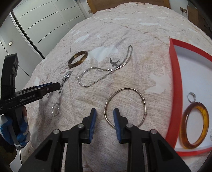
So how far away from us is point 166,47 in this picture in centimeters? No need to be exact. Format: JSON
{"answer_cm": 14}
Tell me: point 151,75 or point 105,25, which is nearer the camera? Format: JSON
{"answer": "point 151,75"}
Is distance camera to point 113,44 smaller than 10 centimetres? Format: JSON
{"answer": false}
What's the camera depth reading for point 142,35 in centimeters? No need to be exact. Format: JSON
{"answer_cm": 20}
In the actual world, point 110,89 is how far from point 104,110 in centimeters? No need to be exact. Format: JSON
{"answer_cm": 4}
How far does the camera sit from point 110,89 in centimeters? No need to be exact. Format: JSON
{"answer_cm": 14}
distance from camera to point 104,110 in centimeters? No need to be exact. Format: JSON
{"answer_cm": 13}
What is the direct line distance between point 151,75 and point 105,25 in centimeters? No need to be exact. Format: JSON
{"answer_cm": 44}
